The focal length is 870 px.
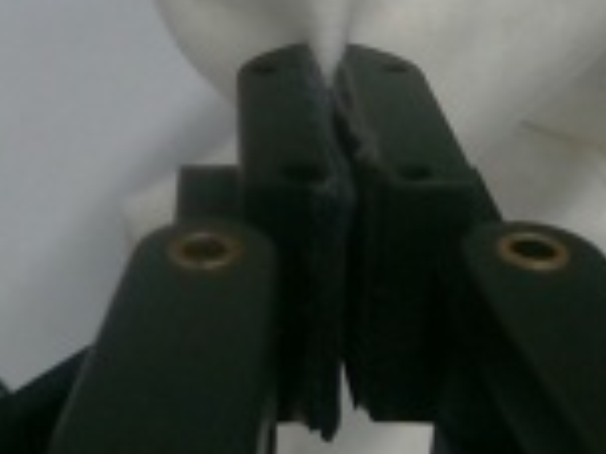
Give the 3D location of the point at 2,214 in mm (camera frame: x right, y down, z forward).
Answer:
(-66, -3, 187)

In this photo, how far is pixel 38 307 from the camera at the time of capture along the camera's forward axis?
178 mm

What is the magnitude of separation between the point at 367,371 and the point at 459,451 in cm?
1.2

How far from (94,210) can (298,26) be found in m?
0.08

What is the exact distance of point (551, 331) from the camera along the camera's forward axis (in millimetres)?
71

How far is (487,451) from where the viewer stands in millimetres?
80

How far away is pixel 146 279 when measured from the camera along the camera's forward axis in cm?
7.7

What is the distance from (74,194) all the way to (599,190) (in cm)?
12.4

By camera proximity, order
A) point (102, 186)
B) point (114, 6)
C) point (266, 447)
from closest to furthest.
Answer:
1. point (266, 447)
2. point (102, 186)
3. point (114, 6)

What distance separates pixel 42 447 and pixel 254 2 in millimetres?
84

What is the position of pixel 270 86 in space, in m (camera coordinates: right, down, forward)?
(-0.004, -0.018, 0.111)

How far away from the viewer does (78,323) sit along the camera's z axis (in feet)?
0.59

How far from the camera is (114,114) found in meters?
0.20

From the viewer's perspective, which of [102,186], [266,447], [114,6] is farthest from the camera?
[114,6]

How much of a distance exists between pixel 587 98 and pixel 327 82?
0.12 meters

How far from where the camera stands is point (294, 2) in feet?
0.43

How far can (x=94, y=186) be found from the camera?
195 millimetres

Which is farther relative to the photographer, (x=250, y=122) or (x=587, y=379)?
(x=250, y=122)

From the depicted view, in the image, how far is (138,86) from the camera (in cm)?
21.0

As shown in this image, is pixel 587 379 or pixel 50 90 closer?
pixel 587 379

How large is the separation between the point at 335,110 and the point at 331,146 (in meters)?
0.01

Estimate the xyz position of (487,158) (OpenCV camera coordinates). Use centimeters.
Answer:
(4.5, -1.7, 21.5)
